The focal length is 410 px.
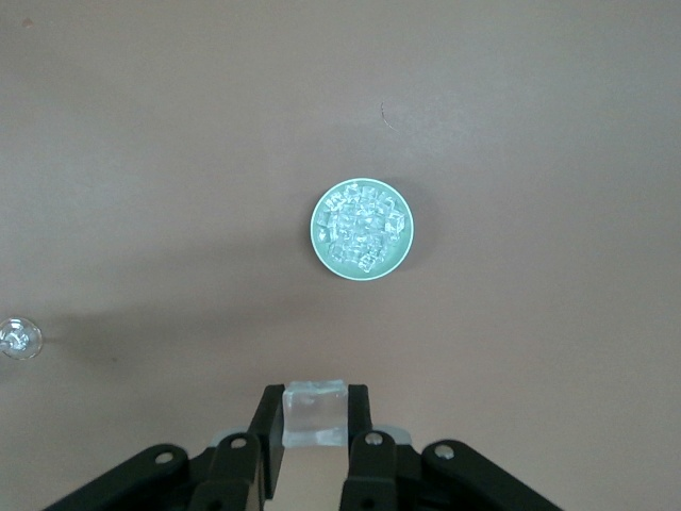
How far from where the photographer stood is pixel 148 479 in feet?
0.327

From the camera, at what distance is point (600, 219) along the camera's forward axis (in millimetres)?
576

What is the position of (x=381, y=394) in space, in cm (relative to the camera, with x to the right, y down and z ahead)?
(6.0, 21.4, 64.1)

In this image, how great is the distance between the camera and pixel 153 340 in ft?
2.077

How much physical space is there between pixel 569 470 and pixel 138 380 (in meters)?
0.706

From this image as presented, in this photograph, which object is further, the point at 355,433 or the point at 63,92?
the point at 63,92

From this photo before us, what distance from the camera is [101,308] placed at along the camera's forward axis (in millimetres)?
625

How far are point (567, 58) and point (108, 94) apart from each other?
2.036 ft

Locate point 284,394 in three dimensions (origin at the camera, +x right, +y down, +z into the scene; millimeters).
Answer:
(-21, 51, 151)

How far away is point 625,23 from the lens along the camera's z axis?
52.5 centimetres

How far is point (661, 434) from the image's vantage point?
0.641 metres

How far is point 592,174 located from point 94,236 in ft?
2.355

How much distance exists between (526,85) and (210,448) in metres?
0.583

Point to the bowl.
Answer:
(320, 237)

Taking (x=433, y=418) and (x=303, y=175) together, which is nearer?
(x=303, y=175)

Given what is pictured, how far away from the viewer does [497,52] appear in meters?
0.537

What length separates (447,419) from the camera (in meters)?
0.647

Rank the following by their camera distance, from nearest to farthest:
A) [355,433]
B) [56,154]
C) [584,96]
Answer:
[355,433]
[584,96]
[56,154]
